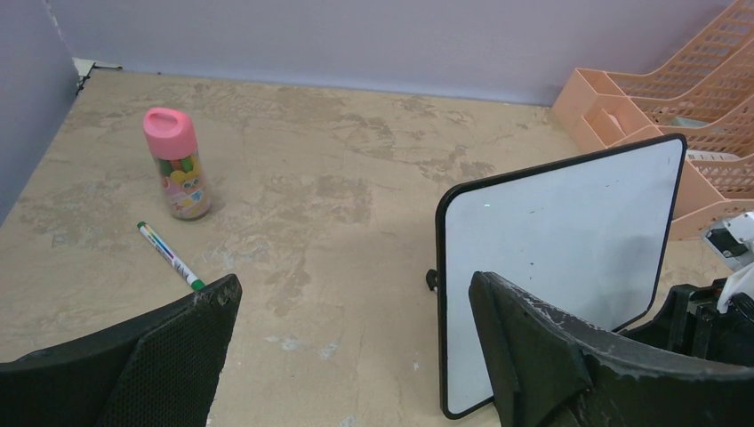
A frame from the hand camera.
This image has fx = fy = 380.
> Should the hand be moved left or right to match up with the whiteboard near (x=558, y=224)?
right
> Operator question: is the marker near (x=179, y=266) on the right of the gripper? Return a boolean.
false
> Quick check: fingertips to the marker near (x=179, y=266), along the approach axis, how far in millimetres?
142 millimetres
